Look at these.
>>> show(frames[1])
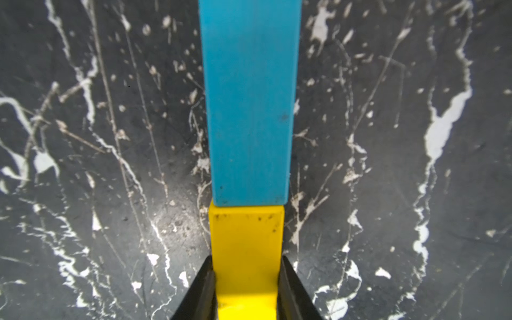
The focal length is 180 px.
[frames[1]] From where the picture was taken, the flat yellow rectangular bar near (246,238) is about 73 mm away.
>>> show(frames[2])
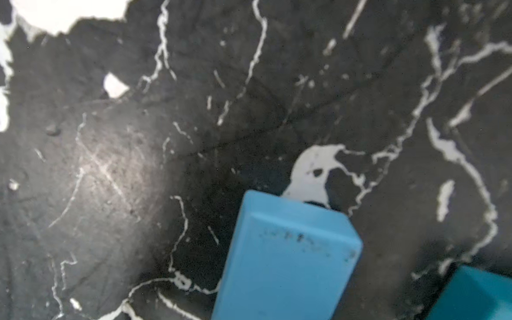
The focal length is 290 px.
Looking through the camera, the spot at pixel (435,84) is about 74 mm away.
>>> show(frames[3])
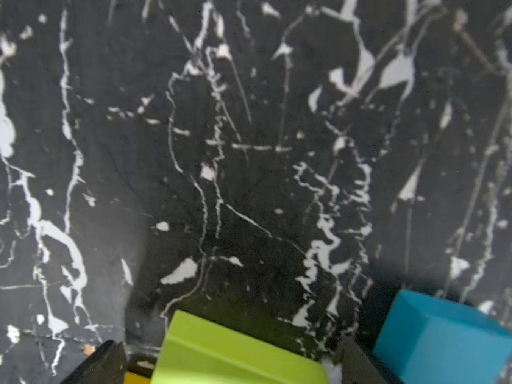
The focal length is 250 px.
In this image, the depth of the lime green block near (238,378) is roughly 83 mm.
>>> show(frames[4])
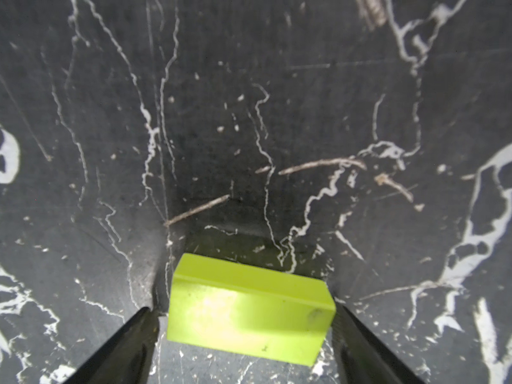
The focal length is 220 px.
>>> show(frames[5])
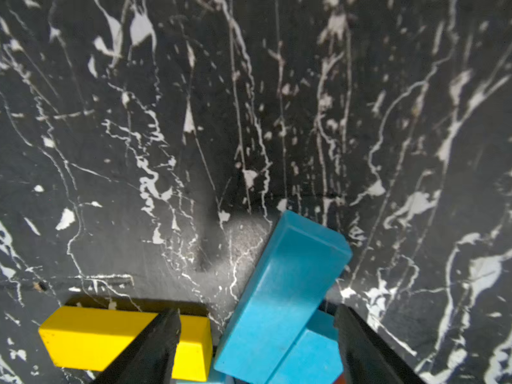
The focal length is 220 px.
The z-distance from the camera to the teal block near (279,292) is 94 mm.
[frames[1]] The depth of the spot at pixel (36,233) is 88 mm.
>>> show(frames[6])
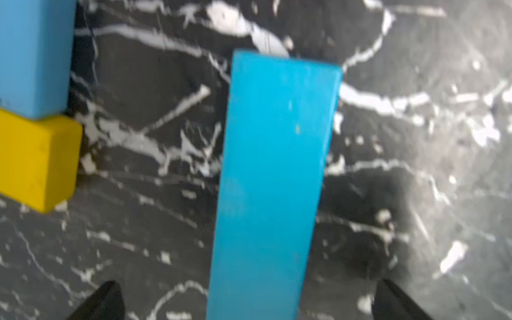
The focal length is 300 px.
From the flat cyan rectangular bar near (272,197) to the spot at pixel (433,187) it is 49 mm.
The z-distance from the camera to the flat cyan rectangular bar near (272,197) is 89 mm.
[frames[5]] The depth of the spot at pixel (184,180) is 97 mm.
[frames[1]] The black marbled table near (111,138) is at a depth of 75 mm.
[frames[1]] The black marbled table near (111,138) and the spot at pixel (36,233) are 64 mm apart.
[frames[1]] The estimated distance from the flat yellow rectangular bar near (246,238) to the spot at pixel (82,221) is 81 mm.
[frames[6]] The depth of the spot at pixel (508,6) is 75 mm.
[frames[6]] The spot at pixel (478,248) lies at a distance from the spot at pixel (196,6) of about 110 mm.
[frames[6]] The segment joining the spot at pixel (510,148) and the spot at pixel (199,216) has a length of 98 mm.
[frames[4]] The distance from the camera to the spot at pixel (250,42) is 66 mm.
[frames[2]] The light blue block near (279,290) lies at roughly 72 mm from the camera.
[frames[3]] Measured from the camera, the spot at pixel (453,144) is 83 mm away.
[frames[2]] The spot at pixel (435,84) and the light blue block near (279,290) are 58 mm apart.
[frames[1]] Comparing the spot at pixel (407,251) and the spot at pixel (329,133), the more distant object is the spot at pixel (407,251).
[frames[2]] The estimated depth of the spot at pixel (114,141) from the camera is 75 mm.
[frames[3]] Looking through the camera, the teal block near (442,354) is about 77 mm away.
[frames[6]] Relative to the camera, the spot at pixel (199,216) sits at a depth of 112 mm.
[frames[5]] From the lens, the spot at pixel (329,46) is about 75 mm away.
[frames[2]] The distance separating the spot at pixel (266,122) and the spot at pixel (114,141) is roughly 40 mm.
